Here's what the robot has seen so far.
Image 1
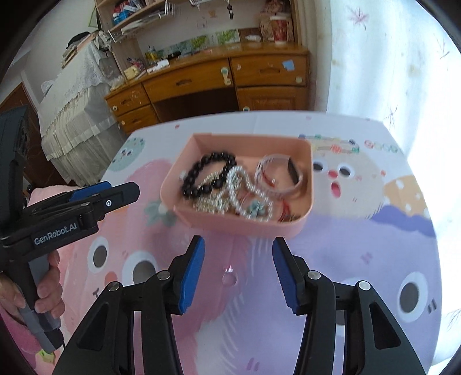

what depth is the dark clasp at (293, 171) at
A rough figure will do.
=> 218 millimetres
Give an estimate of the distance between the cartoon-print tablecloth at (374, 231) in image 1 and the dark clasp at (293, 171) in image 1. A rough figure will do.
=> 134 millimetres
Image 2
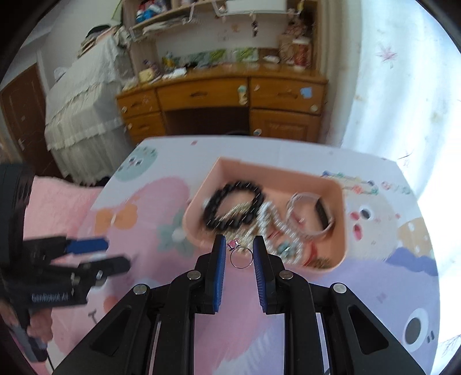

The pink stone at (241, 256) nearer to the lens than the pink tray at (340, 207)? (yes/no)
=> Yes
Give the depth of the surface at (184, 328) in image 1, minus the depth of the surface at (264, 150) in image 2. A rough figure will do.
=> -179 millimetres
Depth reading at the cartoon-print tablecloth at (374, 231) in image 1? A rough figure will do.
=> 173 millimetres
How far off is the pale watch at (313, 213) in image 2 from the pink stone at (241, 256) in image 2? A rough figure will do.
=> 126 millimetres
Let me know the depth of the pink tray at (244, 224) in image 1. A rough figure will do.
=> 174 millimetres
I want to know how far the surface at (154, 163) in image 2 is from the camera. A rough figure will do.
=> 333 millimetres
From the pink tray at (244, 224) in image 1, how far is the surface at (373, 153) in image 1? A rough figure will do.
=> 262 millimetres
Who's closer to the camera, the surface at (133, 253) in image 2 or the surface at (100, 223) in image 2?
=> The surface at (133, 253) in image 2
